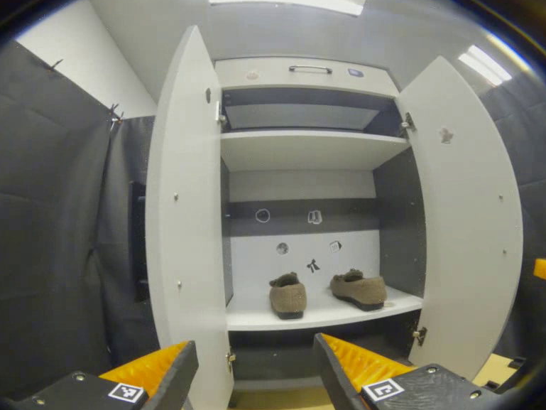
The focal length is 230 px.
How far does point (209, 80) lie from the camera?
0.403m

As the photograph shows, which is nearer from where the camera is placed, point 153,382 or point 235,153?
point 153,382

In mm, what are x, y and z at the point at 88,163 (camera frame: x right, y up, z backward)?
(-935, 279, -870)

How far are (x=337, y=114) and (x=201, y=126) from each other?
516 millimetres

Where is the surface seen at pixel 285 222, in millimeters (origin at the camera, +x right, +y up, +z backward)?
(40, -65, -735)

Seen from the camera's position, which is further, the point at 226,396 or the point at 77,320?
the point at 77,320

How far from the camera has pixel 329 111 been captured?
26.75 inches

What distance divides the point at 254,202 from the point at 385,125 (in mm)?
526

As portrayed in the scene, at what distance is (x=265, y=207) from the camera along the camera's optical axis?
2.431 feet

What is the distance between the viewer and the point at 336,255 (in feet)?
2.372

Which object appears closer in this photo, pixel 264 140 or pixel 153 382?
pixel 153 382

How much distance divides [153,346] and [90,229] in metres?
0.738

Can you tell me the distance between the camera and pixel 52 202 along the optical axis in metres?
0.608

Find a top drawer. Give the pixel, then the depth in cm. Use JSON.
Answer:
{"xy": [308, 74], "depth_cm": 55.8}

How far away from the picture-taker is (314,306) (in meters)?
0.536

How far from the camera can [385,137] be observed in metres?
0.538

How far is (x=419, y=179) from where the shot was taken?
1.656ft

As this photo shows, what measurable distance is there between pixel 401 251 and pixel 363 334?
12.40 inches
